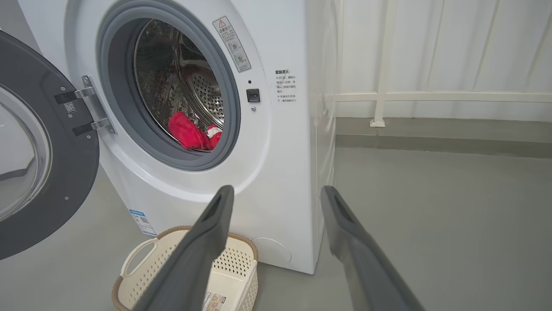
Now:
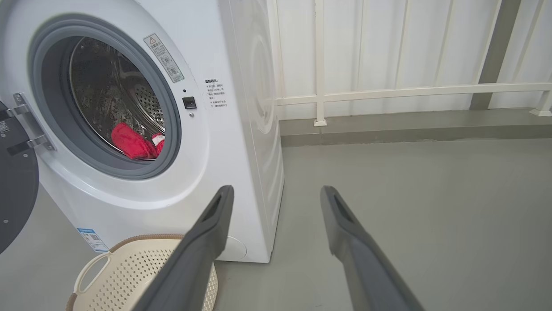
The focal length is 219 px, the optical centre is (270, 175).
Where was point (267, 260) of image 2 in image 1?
[311, 271]
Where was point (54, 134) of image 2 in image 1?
[116, 118]
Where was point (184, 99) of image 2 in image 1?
[248, 91]
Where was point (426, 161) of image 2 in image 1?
[504, 180]
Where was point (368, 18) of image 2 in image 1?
[448, 8]
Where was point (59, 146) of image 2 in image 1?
[119, 129]
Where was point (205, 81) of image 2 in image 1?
[275, 72]
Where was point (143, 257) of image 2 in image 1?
hidden
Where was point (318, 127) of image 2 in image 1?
[374, 128]
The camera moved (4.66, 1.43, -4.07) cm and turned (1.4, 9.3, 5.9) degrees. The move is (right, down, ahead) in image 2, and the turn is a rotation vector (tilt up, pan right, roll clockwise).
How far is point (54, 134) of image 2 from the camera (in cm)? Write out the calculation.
Match in image 1: (116, 118)
Lens distortion: too large to triangulate
Estimated depth ~ 47.5 cm
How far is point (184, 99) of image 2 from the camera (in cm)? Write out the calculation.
Match in image 1: (248, 91)
Lens distortion: small
With the camera's turn undone = (248, 91) rotated by (-1.4, -9.3, -5.9) degrees = (203, 99)
Disparity in x = 203 - 184 = 19 px
Pixels from centre = 203 - 270 = -67 px
Depth = (focal length * move right - pixels from centre * move ahead) / disparity = (219 * 4.66 - (-67) * (-4.07)) / 19 = (1020.54 - 272.69) / 19 = 747.85 / 19 = 39.4 cm
